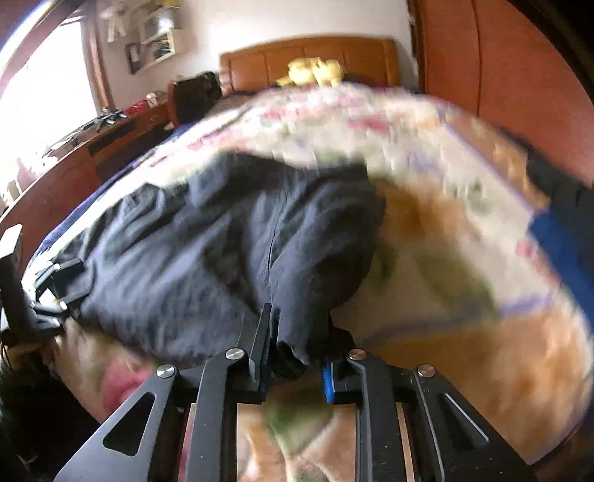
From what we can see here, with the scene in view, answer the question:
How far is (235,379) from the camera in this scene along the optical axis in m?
0.07

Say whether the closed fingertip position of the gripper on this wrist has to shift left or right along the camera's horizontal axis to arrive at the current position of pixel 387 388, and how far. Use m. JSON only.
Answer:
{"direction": "right", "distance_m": 0.027}

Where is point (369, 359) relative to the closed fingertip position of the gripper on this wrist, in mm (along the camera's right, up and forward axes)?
(25, -2, -56)

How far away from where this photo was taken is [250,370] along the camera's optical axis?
0.07 m

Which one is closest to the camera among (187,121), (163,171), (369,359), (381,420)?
(381,420)

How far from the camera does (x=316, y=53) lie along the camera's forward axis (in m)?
1.26

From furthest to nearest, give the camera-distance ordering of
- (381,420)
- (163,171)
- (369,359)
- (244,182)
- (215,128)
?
1. (215,128)
2. (163,171)
3. (244,182)
4. (369,359)
5. (381,420)

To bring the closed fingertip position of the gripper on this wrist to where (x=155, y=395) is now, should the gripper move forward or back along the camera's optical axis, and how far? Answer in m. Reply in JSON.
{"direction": "back", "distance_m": 0.077}

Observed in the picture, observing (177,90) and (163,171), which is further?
(177,90)

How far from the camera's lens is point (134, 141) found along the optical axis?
113.8 centimetres

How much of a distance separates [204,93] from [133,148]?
0.61m

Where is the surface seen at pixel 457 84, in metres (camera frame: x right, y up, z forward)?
(0.773, 0.810, 0.680)

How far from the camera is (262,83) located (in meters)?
1.44

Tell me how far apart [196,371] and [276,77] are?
6.334 feet

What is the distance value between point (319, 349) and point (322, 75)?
1.65m

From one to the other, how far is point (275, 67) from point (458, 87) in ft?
4.32

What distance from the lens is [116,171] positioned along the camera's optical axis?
1035 mm

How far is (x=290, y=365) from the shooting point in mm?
94

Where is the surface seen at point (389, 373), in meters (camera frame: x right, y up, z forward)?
(0.031, -0.041, 0.065)

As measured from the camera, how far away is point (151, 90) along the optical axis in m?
1.46

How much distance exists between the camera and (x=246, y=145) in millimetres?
542

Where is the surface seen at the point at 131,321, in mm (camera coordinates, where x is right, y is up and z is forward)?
(-155, -65, 168)

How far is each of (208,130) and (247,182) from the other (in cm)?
70.1

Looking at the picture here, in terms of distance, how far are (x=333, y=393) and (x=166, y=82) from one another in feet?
8.14

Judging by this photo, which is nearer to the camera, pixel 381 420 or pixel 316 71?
pixel 381 420

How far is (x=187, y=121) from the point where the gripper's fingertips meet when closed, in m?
1.44
